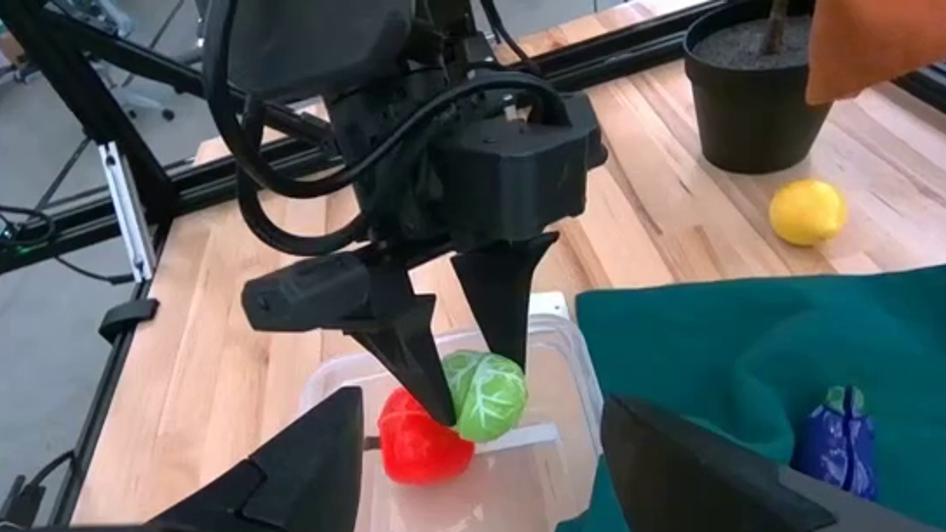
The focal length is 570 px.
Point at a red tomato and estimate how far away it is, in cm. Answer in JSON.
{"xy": [425, 452], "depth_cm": 31.9}
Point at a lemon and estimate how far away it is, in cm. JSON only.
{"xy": [805, 206], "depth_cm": 37.8}
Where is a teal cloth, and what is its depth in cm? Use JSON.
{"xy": [729, 349], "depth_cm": 35.5}
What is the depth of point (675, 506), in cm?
8.4
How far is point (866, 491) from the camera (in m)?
0.259
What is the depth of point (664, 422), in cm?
9.1
